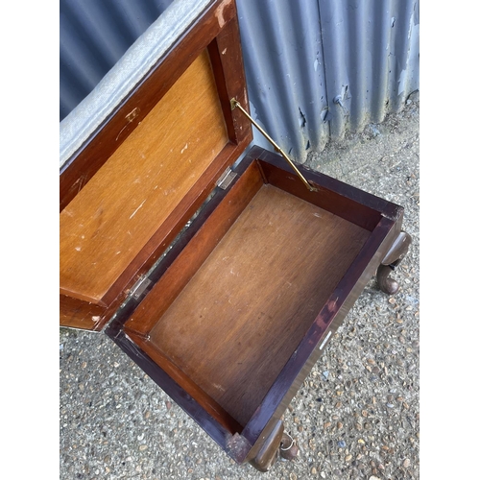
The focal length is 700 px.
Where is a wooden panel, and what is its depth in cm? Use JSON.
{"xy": [141, 184], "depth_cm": 116.7}
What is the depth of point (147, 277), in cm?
127.3
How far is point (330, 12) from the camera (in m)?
1.505
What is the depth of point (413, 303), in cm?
166.0
